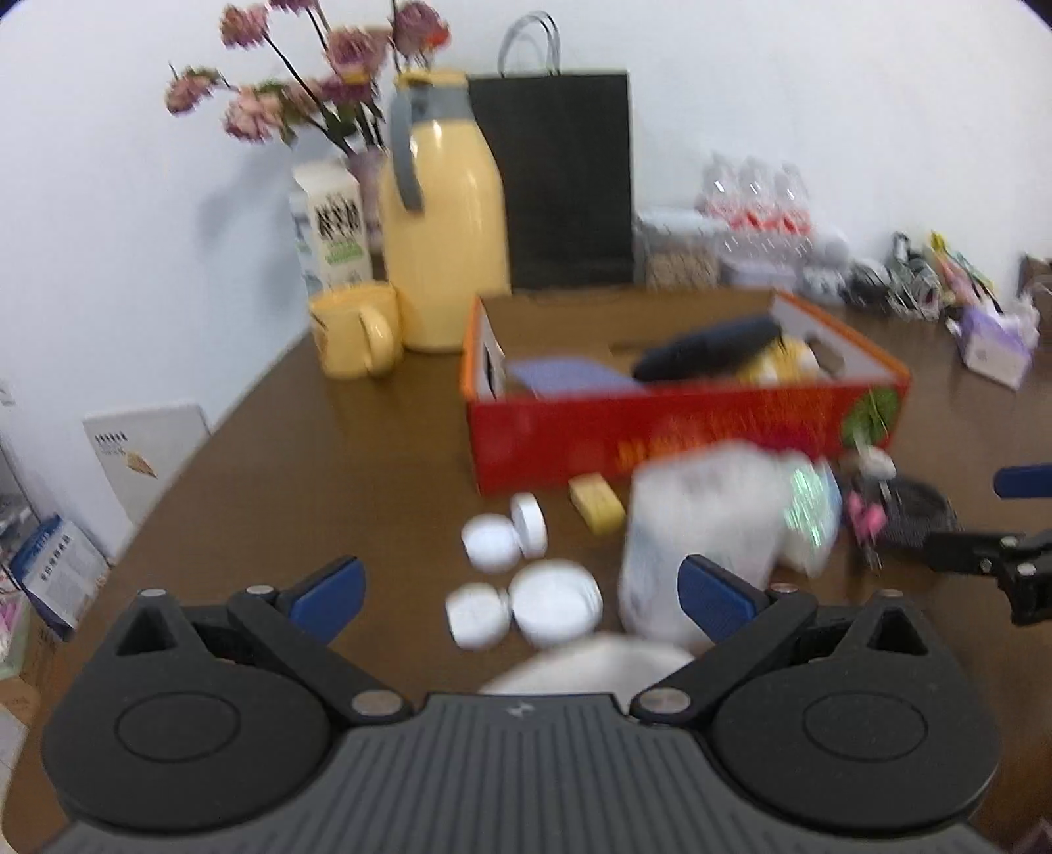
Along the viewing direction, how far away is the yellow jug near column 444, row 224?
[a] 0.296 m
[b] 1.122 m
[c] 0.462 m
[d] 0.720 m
[c] 0.462 m
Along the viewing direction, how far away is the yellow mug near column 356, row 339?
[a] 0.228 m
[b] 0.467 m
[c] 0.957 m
[b] 0.467 m
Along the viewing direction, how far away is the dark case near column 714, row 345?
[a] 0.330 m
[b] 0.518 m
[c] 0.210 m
[a] 0.330 m
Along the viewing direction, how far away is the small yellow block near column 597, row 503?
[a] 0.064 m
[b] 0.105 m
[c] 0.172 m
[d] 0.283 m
[d] 0.283 m
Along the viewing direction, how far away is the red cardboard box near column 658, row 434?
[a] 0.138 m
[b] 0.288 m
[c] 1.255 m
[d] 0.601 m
[b] 0.288 m
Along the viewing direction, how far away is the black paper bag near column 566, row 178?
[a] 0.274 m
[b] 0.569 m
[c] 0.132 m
[b] 0.569 m
